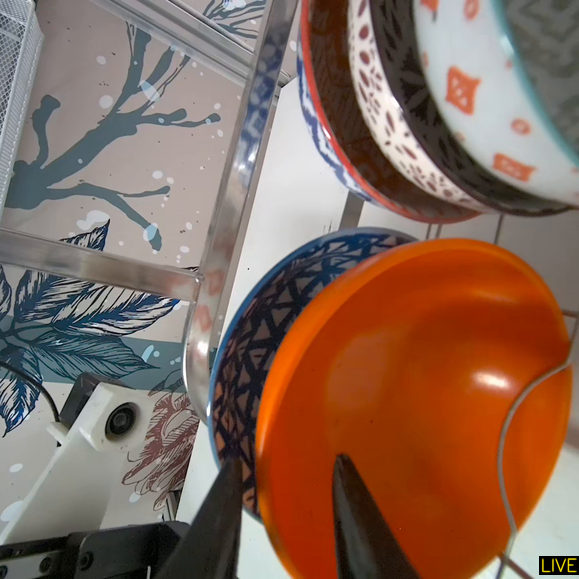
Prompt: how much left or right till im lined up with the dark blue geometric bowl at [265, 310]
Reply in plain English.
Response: Probably 0.6 cm left.

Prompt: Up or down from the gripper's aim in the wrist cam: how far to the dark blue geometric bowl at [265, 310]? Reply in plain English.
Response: That's 2.9 cm up, gripper frame.

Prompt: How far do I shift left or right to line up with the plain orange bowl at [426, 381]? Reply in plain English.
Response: Roughly 5.4 cm right for the plain orange bowl at [426, 381].

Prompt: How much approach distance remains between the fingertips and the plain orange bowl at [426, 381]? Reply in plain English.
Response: Roughly 3.2 cm ahead of the tips.

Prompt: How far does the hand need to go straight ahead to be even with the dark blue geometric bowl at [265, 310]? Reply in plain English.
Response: Estimated 3.6 cm.

